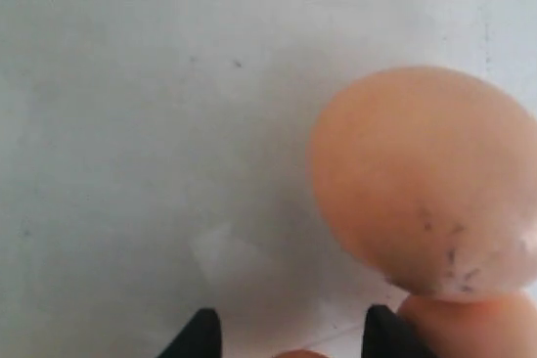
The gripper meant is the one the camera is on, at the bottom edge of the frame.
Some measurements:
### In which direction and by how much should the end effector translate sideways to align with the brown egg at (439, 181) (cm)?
Estimate: 2.6 cm right.

